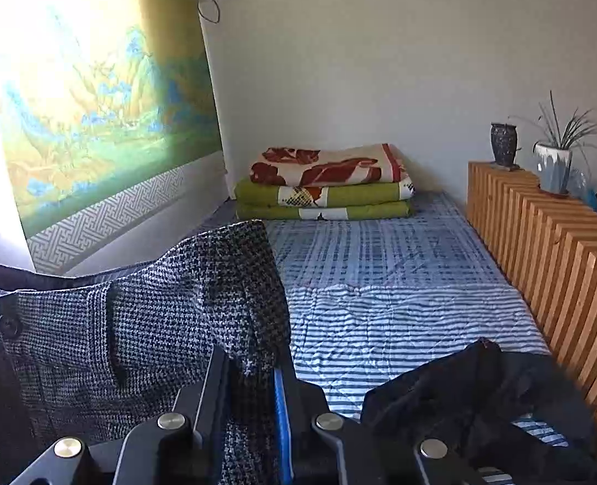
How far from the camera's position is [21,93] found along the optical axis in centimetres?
65.8

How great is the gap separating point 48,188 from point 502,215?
1471mm

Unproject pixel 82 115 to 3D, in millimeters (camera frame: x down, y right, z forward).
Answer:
(-447, -700, 914)

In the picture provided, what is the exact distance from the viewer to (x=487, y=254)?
1.132 m

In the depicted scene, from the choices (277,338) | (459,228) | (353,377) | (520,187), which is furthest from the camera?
(459,228)

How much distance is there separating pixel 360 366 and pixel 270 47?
5.871 ft

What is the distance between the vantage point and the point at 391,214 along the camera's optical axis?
155.7 cm

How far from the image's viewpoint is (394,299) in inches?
36.05

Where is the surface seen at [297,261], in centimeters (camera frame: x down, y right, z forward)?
(6.8, -0.3, 124.7)

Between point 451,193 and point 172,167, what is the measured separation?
1.549 meters

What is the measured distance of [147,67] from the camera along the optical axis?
1.239 m

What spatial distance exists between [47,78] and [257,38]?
1327 mm

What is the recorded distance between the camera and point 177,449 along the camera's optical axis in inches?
2.58

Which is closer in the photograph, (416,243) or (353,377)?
(353,377)

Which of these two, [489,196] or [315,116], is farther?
[315,116]

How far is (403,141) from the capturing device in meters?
1.854

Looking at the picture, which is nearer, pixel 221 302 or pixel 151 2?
pixel 221 302

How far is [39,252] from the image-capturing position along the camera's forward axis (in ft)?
2.525

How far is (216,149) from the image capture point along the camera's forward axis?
192.8cm

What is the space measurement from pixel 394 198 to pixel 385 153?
0.347 m

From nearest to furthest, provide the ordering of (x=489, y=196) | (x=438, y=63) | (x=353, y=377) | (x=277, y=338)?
(x=277, y=338) → (x=353, y=377) → (x=489, y=196) → (x=438, y=63)

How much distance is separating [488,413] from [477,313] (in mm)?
356

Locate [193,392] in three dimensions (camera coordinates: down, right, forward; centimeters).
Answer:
(4.3, -2.9, 8.7)
